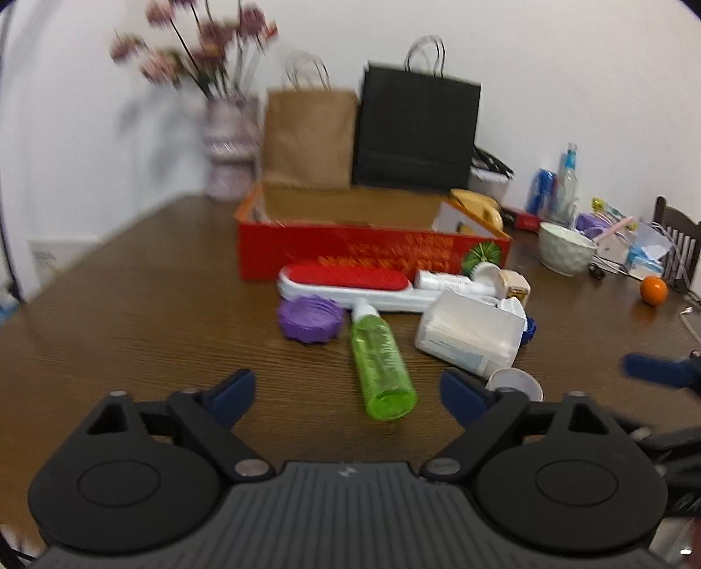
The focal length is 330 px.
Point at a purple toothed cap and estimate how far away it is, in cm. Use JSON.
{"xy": [307, 318], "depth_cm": 26.9}
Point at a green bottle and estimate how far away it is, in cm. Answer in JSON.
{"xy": [385, 384], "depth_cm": 20.3}
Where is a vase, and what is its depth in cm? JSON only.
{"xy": [232, 133], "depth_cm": 59.2}
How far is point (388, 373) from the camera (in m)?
0.211
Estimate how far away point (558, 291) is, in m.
0.429
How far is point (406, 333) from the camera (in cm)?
29.9
